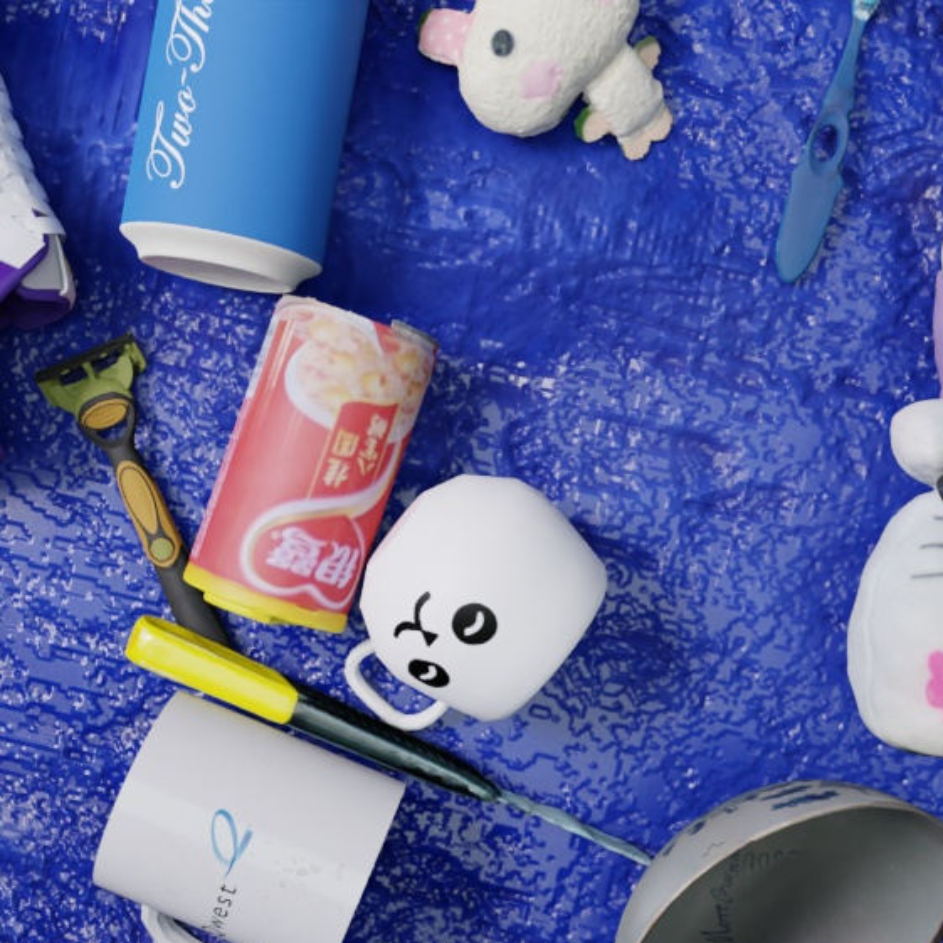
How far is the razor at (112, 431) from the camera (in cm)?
63.6
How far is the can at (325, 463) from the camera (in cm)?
60.8
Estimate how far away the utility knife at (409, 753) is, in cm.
62.4
